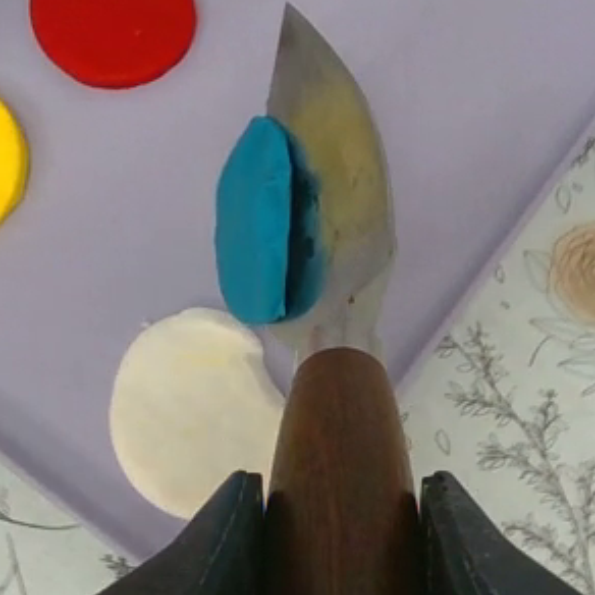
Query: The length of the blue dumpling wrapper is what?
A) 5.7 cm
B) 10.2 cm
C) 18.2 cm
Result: A
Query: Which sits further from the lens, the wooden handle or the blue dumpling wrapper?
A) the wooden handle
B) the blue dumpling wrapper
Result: B
